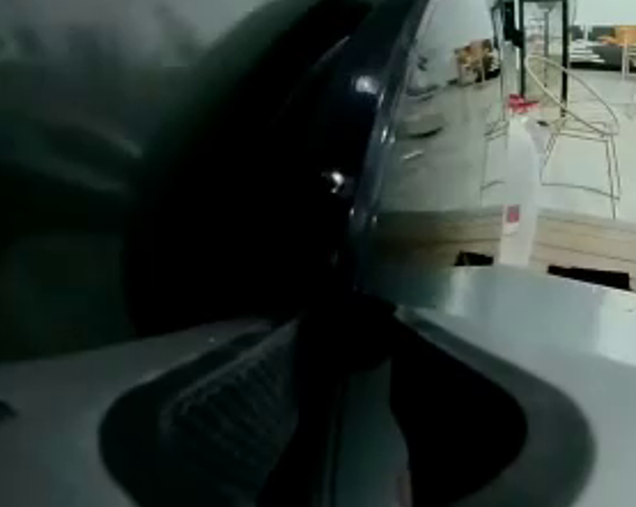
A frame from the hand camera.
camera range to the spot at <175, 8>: 0.104 meters
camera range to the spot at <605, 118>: 2.320 meters
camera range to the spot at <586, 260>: 0.999 meters
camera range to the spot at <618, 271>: 0.887 meters
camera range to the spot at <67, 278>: 0.117 meters
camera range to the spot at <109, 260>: 0.140 meters
